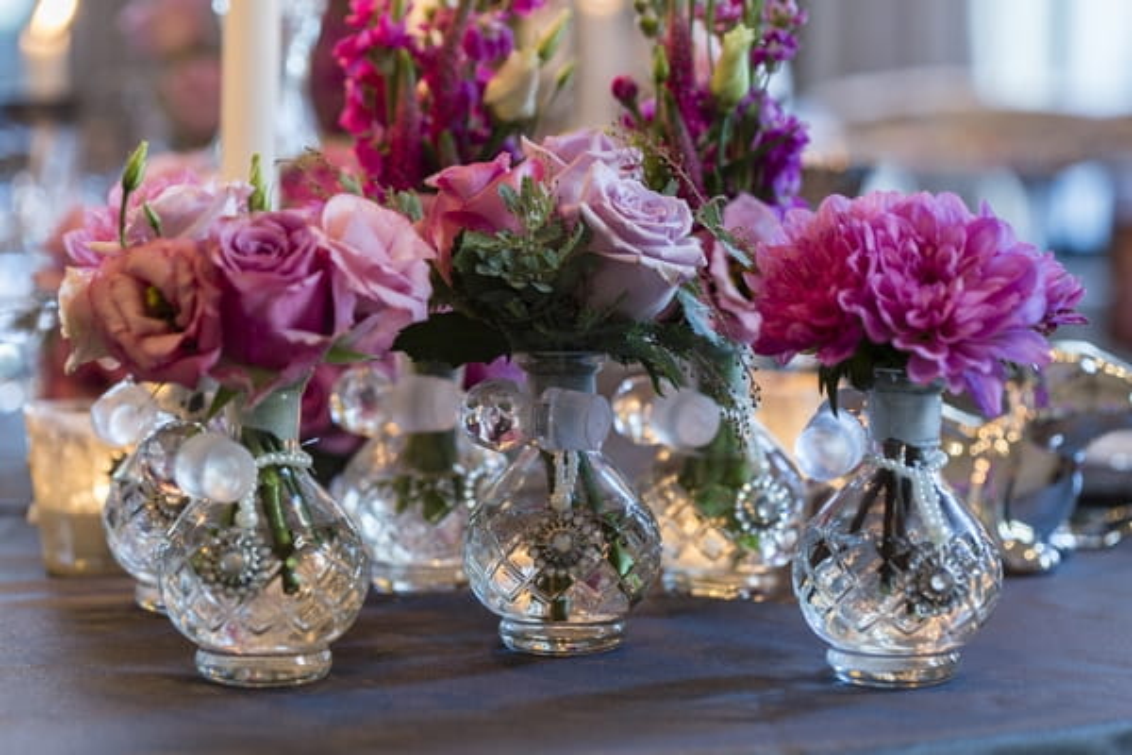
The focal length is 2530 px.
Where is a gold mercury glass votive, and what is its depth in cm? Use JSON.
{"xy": [68, 486], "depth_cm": 115.7}
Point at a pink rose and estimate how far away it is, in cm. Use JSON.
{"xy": [276, 299], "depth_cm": 85.1}
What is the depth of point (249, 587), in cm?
90.5
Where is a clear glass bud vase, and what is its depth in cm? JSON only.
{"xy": [897, 552], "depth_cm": 92.2}
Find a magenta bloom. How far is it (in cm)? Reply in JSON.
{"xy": [914, 291], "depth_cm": 88.0}
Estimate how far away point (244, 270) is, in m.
0.856
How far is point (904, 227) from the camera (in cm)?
89.7
